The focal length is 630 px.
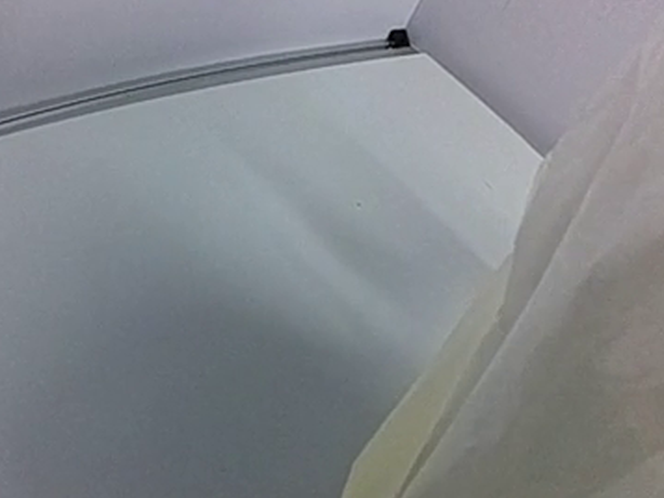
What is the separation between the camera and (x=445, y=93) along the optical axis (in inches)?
27.48

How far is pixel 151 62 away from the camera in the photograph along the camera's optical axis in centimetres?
52.1

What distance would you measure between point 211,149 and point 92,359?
0.207 metres

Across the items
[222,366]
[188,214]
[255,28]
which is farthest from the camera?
[255,28]

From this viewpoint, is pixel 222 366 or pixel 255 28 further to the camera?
pixel 255 28

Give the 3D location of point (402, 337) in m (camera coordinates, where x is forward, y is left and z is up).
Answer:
(0.420, -0.047, -0.059)

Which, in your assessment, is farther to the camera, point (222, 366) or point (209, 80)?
point (209, 80)

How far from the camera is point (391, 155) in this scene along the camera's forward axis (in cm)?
56.4

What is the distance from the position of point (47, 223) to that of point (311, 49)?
0.399 metres

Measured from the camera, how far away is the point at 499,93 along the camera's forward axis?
0.745 meters

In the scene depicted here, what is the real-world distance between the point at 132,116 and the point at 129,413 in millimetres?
249

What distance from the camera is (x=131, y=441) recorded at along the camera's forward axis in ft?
0.974

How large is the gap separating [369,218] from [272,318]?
0.140 metres

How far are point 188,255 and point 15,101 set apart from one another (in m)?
0.197

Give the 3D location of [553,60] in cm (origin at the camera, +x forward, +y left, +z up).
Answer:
(68.5, -25.7, 22.0)

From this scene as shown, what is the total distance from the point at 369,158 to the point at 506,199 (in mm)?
149

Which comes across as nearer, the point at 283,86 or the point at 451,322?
the point at 451,322

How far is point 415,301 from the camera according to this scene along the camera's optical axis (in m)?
0.448

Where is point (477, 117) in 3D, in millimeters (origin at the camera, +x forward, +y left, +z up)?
(687, -162, 147)

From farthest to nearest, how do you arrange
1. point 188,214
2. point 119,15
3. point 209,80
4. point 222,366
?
point 209,80 > point 119,15 > point 188,214 > point 222,366

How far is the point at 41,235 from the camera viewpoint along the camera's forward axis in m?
0.359

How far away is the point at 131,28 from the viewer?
472mm

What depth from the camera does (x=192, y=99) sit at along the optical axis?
50.8 centimetres
